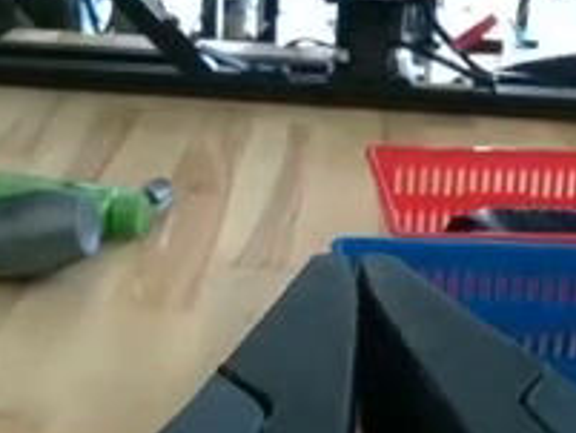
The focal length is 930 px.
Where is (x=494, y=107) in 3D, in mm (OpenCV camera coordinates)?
(167, -89, 753)

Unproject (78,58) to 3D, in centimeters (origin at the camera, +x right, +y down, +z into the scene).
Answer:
(-17.7, -13.4, 78.4)

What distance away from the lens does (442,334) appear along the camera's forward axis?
0.084 m

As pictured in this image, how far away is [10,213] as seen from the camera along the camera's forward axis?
0.469 metres

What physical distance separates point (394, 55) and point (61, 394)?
0.462 meters

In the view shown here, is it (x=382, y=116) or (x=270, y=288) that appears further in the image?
(x=382, y=116)

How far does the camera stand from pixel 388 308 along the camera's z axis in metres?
0.090

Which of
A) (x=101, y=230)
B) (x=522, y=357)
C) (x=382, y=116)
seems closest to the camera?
(x=522, y=357)

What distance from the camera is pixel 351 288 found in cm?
9.5

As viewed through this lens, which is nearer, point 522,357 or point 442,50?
point 522,357

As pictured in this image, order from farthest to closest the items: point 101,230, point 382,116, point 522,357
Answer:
1. point 382,116
2. point 101,230
3. point 522,357

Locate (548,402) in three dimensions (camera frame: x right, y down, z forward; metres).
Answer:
(0.019, 0.014, 0.071)

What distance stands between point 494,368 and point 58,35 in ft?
2.642

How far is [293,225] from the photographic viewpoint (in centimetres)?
55.6

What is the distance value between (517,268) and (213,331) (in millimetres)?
143

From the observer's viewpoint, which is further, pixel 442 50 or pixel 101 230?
pixel 442 50

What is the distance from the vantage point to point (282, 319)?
0.086m

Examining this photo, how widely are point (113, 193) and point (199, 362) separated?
0.139 metres

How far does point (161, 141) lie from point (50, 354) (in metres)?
0.274

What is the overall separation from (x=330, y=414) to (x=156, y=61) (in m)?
0.735

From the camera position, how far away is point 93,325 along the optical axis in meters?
0.446

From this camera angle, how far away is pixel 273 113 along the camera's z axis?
73.5 centimetres

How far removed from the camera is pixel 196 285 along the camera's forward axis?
48.5cm
